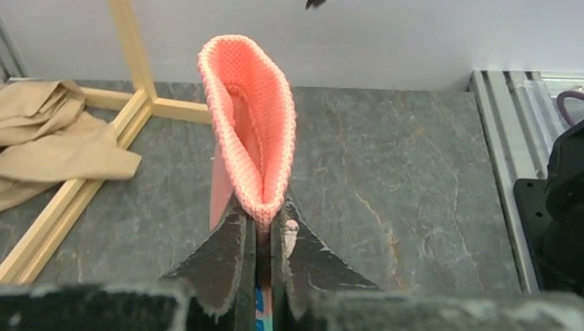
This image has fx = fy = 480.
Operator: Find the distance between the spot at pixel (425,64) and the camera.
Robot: about 68.7cm
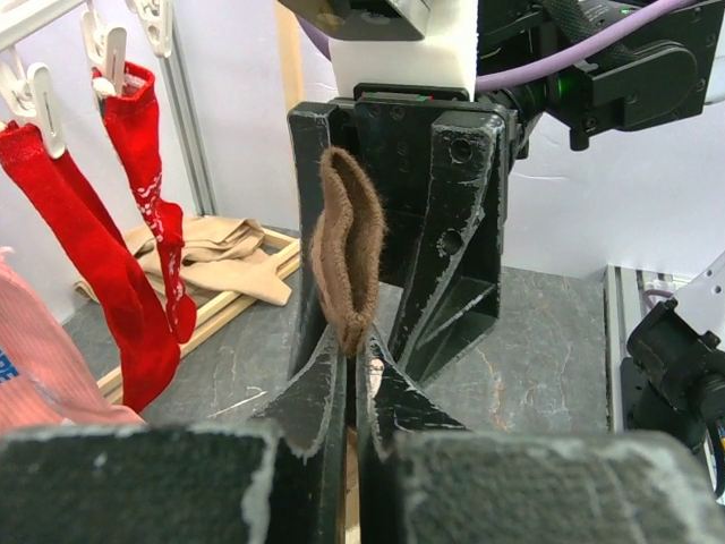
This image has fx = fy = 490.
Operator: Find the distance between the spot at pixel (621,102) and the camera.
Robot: about 23.9cm
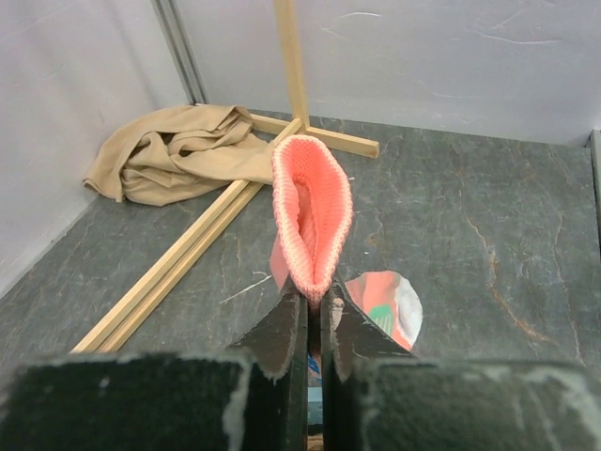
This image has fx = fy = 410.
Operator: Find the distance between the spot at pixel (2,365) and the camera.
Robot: about 47.7cm
